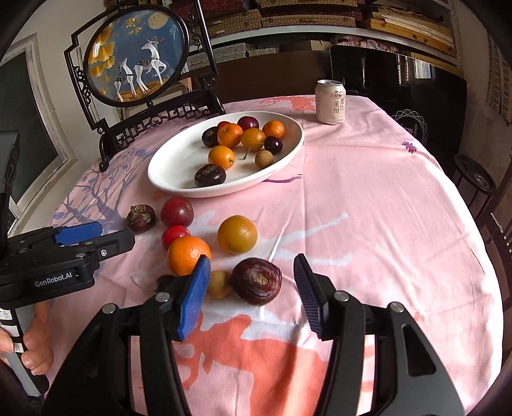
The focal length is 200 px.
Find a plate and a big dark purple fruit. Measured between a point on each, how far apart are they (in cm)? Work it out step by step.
Plate: pixel (173, 166), depth ~ 31.9 cm
Big dark purple fruit: pixel (256, 280), depth ~ 14.3 cm
Gap across the image ~ 19.1 cm
Depth gap = 31.9 - 14.3 = 17.6 cm
Total distance = sqrt(gap across the image**2 + depth gap**2) = sqrt(19.1**2 + 17.6**2) = 26.0 cm
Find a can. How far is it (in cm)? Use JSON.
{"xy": [329, 93], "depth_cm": 31.3}
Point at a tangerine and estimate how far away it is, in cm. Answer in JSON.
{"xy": [185, 250], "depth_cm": 15.6}
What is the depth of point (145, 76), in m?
0.37
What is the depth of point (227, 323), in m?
0.14
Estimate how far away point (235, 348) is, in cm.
12.4
